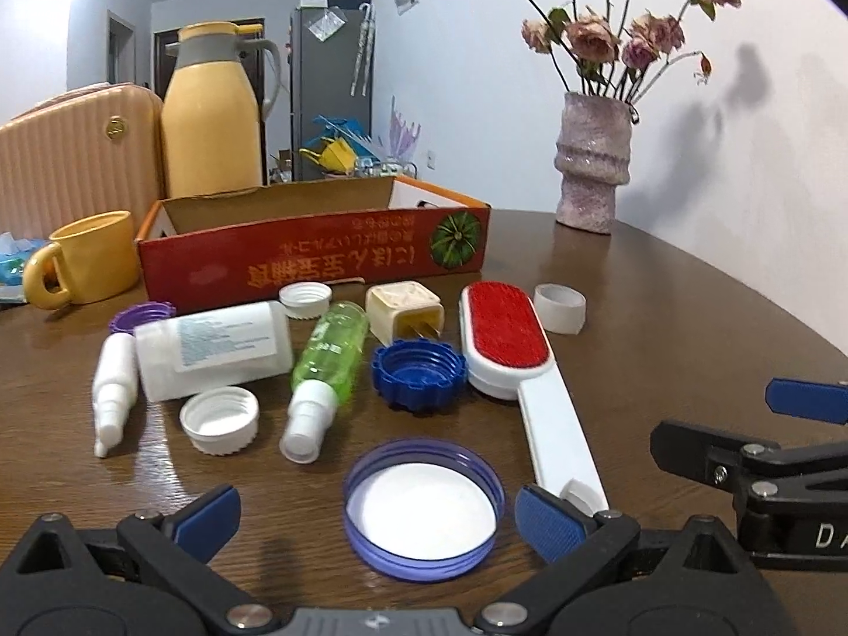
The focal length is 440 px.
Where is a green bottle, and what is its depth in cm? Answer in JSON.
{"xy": [329, 362], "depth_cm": 23.7}
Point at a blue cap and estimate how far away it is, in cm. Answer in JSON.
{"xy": [408, 367], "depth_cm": 26.2}
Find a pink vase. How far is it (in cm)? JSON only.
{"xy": [592, 158], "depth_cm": 58.3}
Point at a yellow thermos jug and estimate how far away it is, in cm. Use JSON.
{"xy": [213, 116], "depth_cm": 46.0}
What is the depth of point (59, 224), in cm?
45.4
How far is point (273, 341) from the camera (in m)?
0.23
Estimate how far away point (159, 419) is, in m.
0.23
